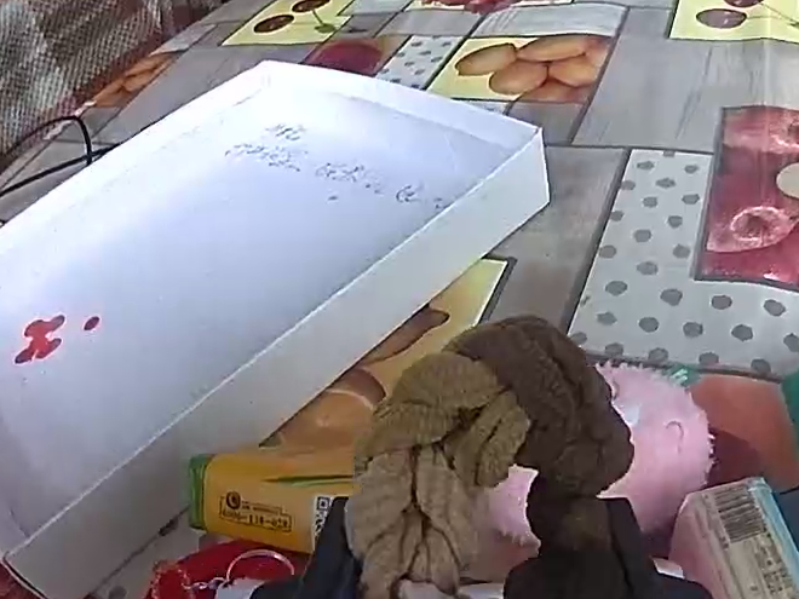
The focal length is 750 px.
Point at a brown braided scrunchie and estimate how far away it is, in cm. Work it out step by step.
Location: (512, 398)
Edge pixels: (346, 519), (611, 534)
Size in pixels = √((611 − 346)² + (534 − 519)²) = 265 px
True size ≈ 3.7 cm
Distance from the camera = focal length × true size / size in pixels = 750 × 3.7 / 265 = 10.5 cm
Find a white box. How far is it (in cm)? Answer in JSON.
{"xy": [210, 272], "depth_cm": 37.9}
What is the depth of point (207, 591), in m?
0.185
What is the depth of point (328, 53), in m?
0.585
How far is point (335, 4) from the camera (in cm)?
67.2
